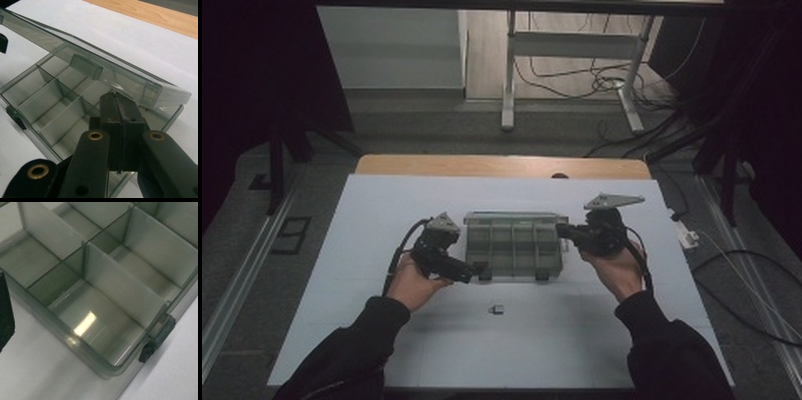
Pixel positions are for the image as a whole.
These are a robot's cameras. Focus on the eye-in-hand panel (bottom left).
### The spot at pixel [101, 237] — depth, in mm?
167

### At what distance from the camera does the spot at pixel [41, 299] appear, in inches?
6.3

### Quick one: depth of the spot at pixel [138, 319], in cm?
17.2

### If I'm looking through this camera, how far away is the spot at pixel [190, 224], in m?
0.205

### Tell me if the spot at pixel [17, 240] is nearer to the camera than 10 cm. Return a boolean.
false

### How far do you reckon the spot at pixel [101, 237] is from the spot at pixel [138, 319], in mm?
61

